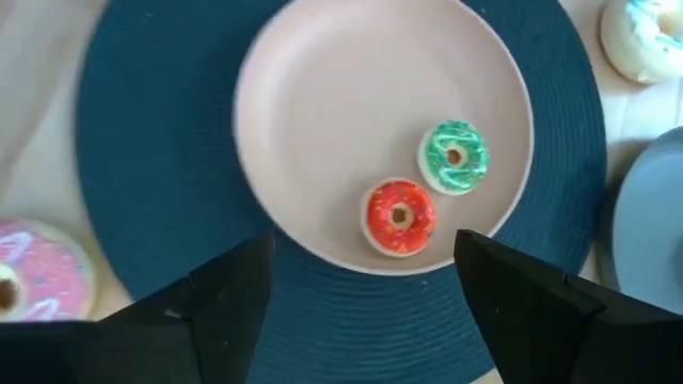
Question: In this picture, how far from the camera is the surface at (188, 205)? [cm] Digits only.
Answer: 22.0

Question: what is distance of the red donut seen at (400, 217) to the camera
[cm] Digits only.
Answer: 22.2

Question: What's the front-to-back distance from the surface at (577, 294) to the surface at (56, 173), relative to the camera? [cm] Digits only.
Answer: 14.7

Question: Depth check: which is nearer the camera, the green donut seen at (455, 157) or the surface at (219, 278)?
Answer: surface at (219, 278)

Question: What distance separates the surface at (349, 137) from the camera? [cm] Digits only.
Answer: 23.7

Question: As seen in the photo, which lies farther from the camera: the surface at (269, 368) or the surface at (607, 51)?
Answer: surface at (607, 51)

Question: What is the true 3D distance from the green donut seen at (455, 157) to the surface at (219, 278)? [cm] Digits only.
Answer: 19.6

